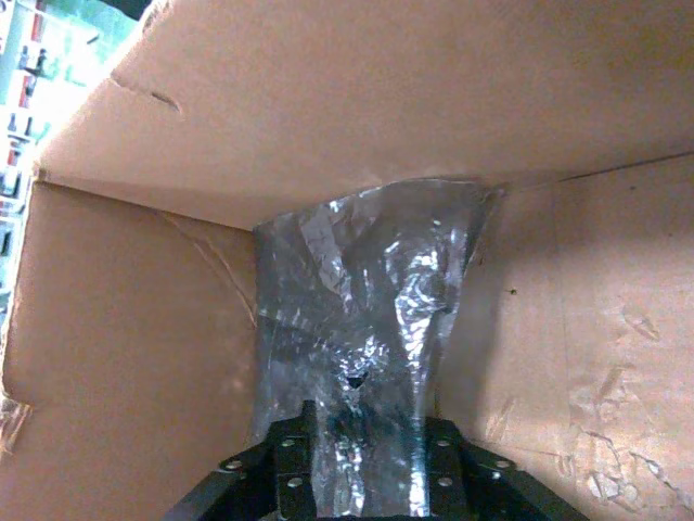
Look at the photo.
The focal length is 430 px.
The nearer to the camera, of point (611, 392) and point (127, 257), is point (611, 392).
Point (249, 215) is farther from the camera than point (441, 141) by 0.09 m.
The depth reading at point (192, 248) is 0.25 m.
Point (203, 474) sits 0.24 m from the camera.
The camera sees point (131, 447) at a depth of 0.21 m.
